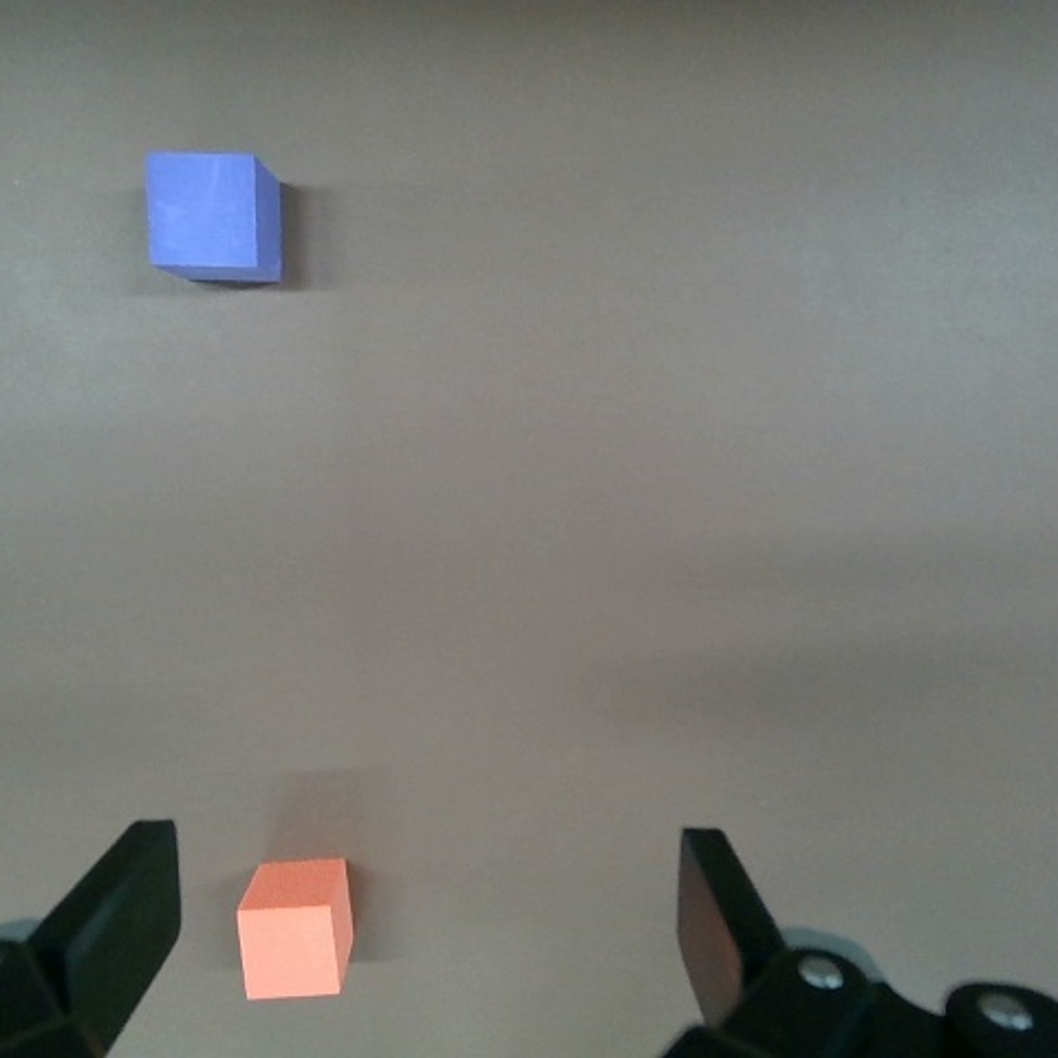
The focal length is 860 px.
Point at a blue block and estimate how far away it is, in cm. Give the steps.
Pixel: (214, 203)
Opposite edges: (148, 217), (281, 217)
Apparent size = 281 - 148 = 133 px
Actual size ≈ 7.4 cm
Depth = focal length × actual size / apparent size = 860 × 7.4 / 133 = 47.8 cm
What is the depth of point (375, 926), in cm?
60.4
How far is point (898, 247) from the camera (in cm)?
53.7
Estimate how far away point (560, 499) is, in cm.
55.7
